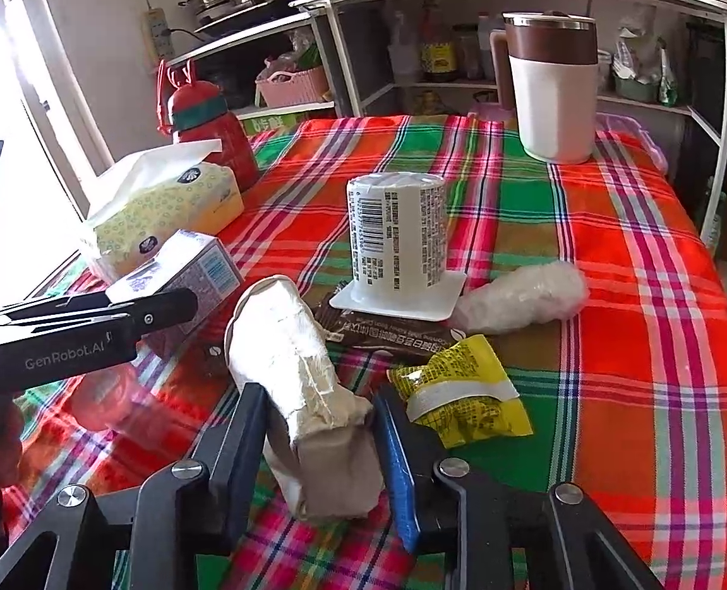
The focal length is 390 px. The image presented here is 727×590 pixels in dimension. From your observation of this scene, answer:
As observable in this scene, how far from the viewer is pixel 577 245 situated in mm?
221

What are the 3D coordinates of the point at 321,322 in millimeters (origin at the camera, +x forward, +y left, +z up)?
(199, 22, -14)

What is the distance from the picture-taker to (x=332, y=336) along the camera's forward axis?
19.5 cm

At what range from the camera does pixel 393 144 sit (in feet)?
1.290

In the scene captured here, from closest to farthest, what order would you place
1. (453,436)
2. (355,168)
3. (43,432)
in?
(453,436), (43,432), (355,168)

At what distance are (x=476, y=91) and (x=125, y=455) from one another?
1287 mm

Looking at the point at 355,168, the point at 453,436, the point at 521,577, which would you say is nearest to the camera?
the point at 521,577

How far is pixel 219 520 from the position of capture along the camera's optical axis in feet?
0.208

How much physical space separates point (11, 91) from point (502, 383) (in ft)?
4.925

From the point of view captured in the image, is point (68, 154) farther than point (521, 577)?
Yes

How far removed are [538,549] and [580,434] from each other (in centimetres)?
9.0

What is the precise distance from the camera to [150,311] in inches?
6.50

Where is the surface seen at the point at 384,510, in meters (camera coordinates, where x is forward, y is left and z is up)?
(0.132, -0.010, -0.082)

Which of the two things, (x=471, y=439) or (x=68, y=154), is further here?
(x=68, y=154)

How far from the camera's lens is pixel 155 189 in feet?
0.939

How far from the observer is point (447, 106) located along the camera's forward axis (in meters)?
1.174

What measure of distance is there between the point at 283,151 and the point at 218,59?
1.003 m

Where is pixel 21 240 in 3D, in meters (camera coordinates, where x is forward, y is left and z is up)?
(0.961, 1.182, 0.200)

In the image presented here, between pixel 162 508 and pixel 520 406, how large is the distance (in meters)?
0.132

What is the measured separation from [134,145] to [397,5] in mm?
1002

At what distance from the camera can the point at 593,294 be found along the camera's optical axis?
0.622 feet

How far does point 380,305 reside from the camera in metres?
0.187

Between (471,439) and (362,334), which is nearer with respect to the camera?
(471,439)
